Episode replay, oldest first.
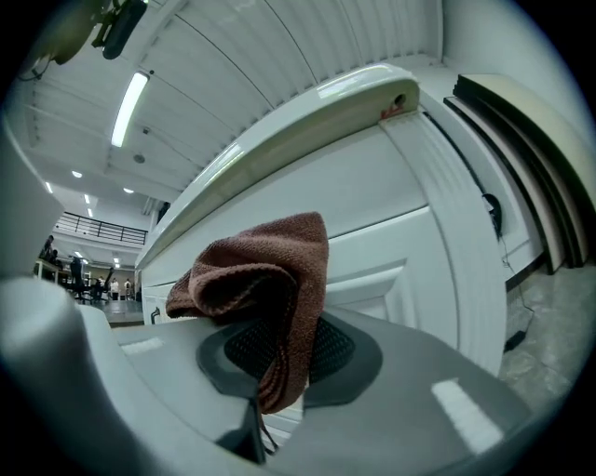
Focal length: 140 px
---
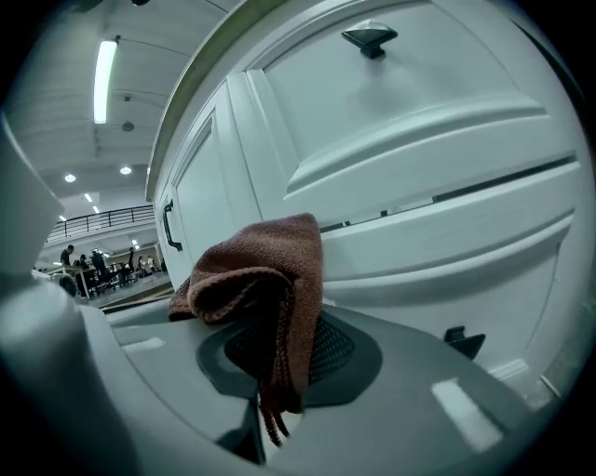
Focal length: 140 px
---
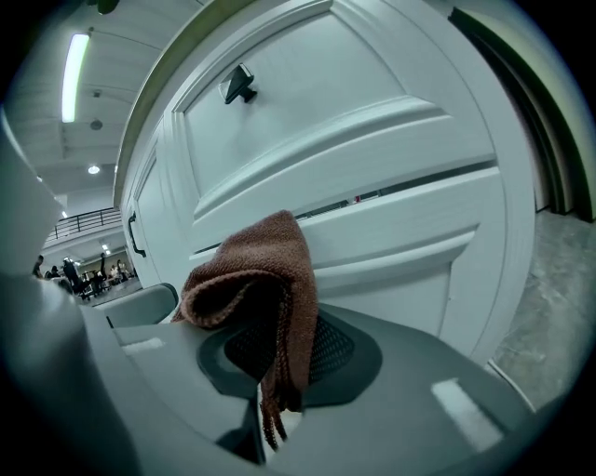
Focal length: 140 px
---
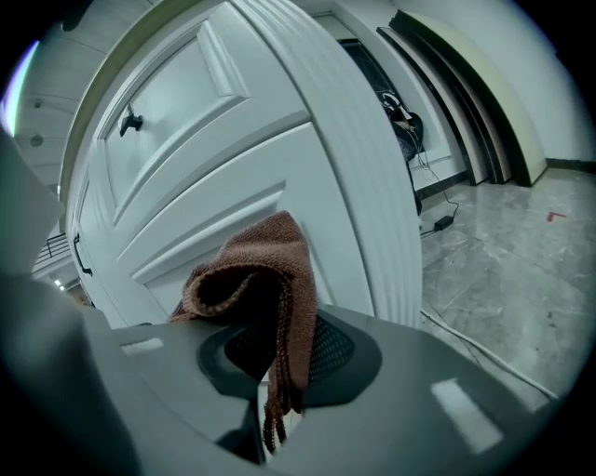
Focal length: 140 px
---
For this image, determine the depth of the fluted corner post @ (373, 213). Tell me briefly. Close to 0.086 m.
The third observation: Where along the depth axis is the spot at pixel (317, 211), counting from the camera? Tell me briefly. That's 0.085 m.
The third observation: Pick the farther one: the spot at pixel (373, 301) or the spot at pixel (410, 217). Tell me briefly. Probably the spot at pixel (373, 301).
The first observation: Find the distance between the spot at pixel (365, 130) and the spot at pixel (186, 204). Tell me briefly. About 0.255 m apart.
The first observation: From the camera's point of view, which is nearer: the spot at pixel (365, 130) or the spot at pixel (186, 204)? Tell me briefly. The spot at pixel (365, 130), it seems.
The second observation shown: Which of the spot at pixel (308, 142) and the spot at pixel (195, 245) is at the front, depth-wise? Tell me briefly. the spot at pixel (308, 142)
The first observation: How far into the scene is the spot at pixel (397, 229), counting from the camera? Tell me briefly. 0.088 m or so.
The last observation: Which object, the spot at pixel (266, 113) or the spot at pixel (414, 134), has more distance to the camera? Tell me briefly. That's the spot at pixel (414, 134).
